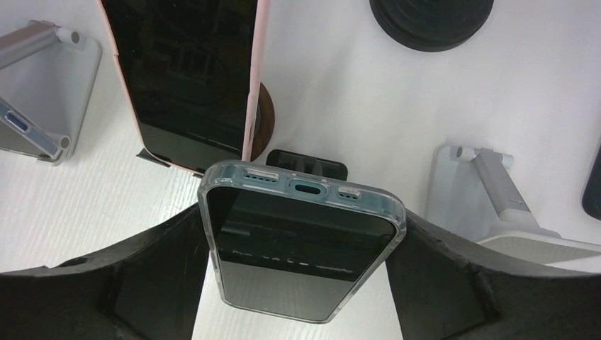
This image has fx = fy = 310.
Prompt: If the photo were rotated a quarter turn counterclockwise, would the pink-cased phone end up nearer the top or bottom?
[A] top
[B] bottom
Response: B

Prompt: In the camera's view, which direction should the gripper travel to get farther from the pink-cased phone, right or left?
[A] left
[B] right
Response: B

